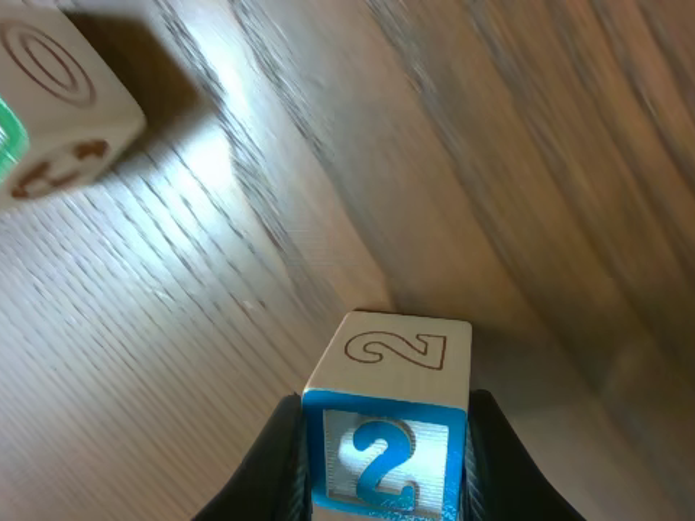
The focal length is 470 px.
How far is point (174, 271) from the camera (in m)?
0.12
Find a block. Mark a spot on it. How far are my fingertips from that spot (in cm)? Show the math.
Where the fingertips would meet: at (375, 431), depth ≈ 9.5 cm
Block: at (385, 392), depth ≈ 7.8 cm
Forward = object depth - fingertip depth = 7.8 - 9.5 = -1.7 cm
Right of the fingertips ≈ 0.2 cm
Down from the fingertips ≈ -1.2 cm
Total distance = √(forward² + right² + down²) = √((-1.7)² + 0.2² + (-1.2)²) = 2.1 cm
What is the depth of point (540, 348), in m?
0.10
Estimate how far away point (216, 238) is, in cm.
11.3
